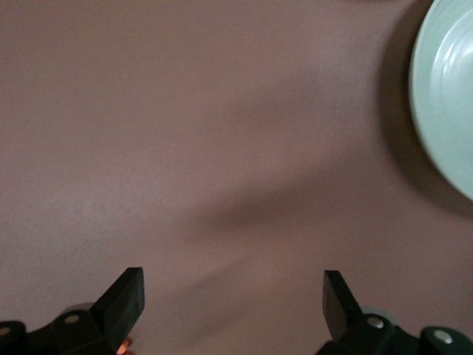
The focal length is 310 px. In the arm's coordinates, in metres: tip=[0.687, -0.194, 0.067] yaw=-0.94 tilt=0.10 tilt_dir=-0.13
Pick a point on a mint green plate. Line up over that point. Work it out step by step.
Mint green plate: at (456, 67)
Where the gripper would land: (233, 248)
Error right in the picture ≈ 0.174 m
Error up in the picture ≈ 0.137 m
Picture right, in the arm's axes = (cos(yaw), sin(yaw)) = (cos(-0.94), sin(-0.94)) = (0.590, -0.808)
Picture up, in the arm's axes = (-sin(yaw), cos(yaw)) = (0.808, 0.590)
Move = error right × picture right + error up × picture up = 0.174 × (0.590, -0.808) + 0.137 × (0.808, 0.590) = (0.213, -0.060) m
Target = tip + move = (0.687, -0.194) + (0.213, -0.060) = (0.900, -0.254) m
Distance to move = √(0.213² + (-0.060)²) = 0.221 m
Lined up before moving (within 0.02 m)? 0.221 ≥ 0.02, so no
